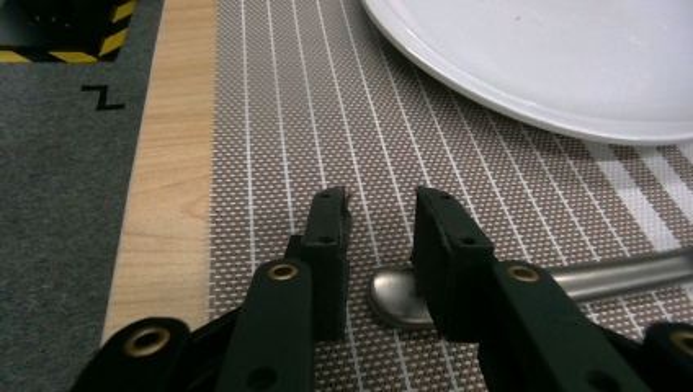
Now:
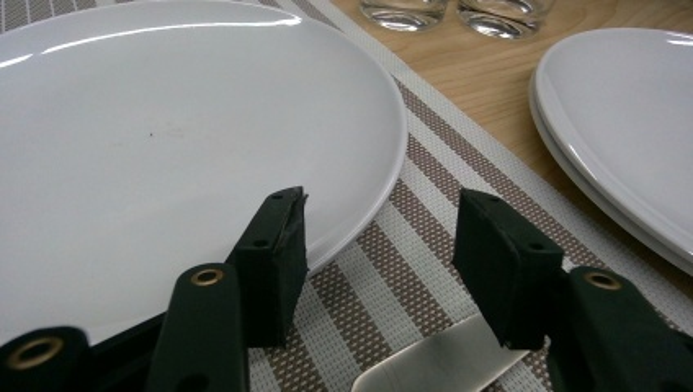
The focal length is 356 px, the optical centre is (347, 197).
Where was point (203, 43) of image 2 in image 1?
out of view
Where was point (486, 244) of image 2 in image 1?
on the gripper
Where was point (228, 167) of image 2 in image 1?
[582, 57]
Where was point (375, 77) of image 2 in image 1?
out of view
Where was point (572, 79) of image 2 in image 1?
out of view
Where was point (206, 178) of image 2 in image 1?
[568, 61]
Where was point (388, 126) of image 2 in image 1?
out of view
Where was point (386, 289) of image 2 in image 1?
out of view
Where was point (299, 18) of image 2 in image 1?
out of view
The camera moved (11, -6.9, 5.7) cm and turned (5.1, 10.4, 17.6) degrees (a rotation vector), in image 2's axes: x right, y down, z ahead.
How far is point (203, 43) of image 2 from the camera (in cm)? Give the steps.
Same point in image 1: out of view, so can't triangulate
Estimated depth ≈ 19.8 cm
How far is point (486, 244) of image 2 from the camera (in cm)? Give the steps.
Same point in image 1: it moves with the camera, so can't triangulate
Estimated depth ≈ 8.1 cm
